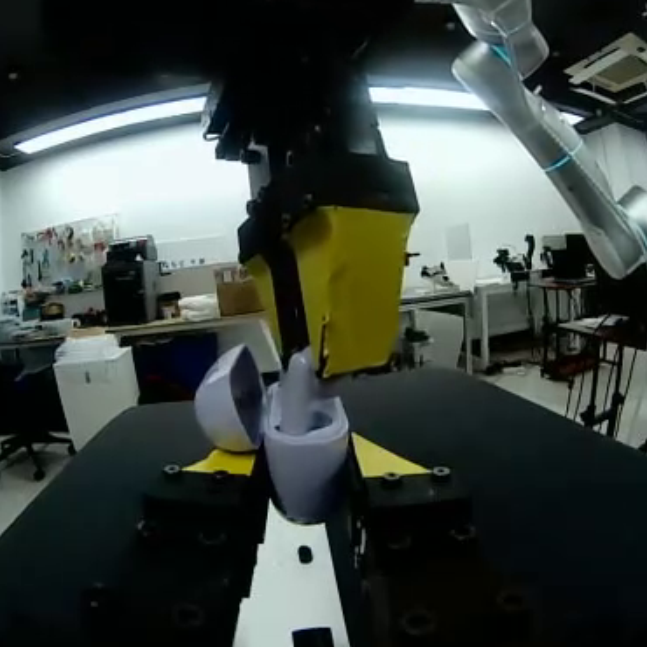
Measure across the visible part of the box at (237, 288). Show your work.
True size ≈ 31.9 cm
Opposite edges: (234, 267), (242, 313)
Apparent size = √((242 - 234)² + (313 - 267)²) = 47 px
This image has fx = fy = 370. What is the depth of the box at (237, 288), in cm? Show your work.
Depth = focal length × true size / apparent size = 370 × 31.9 / 47 = 251.1 cm
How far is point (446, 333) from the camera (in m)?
2.901
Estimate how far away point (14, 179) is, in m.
2.826
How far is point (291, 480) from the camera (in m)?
0.088
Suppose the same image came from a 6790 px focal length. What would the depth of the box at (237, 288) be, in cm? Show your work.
Depth = focal length × true size / apparent size = 6790 × 31.9 / 47 = 4608.5 cm
